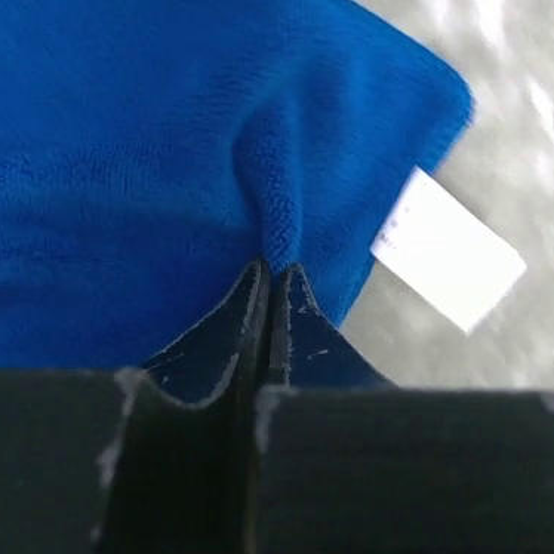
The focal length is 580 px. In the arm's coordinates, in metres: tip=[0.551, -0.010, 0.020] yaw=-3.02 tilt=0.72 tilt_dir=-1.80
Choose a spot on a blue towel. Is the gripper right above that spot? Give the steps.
Blue towel: pixel (77, 123)
Spot straight below the gripper: (277, 272)
Gap right in the image ≈ -0.046 m
Gap up in the image ≈ 0.039 m
Image right, in the arm's axes = (cos(yaw), sin(yaw)) = (cos(-3.02), sin(-3.02)) = (-0.993, -0.121)
Image up, in the arm's axes = (-sin(yaw), cos(yaw)) = (0.121, -0.993)
Move = gap right × image right + gap up × image up = -0.046 × (-0.993, -0.121) + 0.039 × (0.121, -0.993) = (0.050, -0.033) m
Goal = tip + move = (0.551, -0.010) + (0.050, -0.033) = (0.601, -0.043) m
Length of the move = √(0.050² + (-0.033)²) = 0.060 m
Lined up (within 0.02 m)? 0.060 ≥ 0.02, so no
